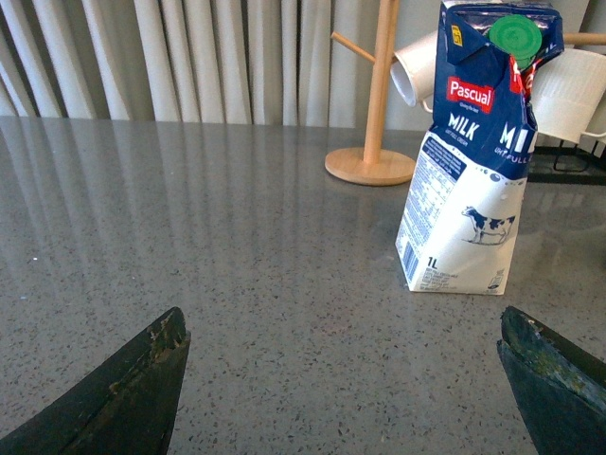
Operator: How far away does point 496,424 sit from the point where this was shot? Report lengths in centimetres. Tell me briefly.
Robot: Point 496,424 sits about 19.7 cm away.
Operator: Along the camera's depth axis, how much farther is the wooden mug tree seen at 374,114 than point 511,203? Report lengths in centimetres. Tell me briefly.
Robot: I'd say 24.9 cm.
Operator: For this image, determine the depth of point 140,101. Report lengths in centimetres. Tell me briefly.
Robot: It's roughly 73.1 cm from the lens.
Operator: which is deeper point 222,431 or point 18,346
Tell me briefly.
Robot: Farther: point 18,346
